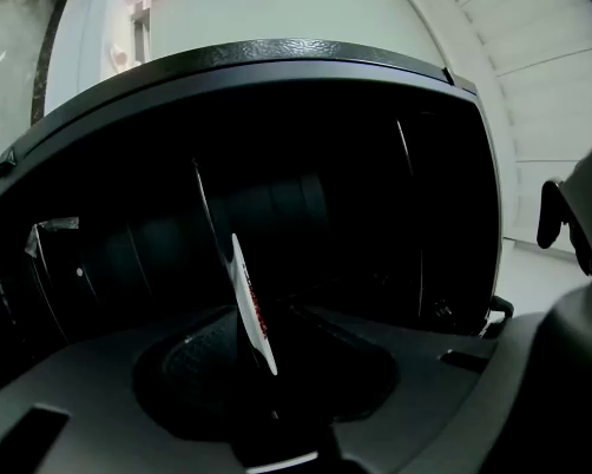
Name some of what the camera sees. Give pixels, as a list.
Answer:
- plate (250, 303)

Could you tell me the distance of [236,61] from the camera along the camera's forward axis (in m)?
0.07

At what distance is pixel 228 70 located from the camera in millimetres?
75

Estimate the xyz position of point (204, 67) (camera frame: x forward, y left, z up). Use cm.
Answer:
(7.1, 5.1, 10.2)

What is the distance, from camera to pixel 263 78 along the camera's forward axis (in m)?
0.08

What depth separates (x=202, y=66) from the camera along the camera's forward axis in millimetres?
70

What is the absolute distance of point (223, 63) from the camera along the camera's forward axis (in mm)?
73

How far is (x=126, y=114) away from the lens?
0.06m

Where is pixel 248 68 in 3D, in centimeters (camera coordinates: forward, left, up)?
(7.9, 2.5, 10.2)

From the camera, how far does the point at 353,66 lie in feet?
0.34

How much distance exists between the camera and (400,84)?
121mm
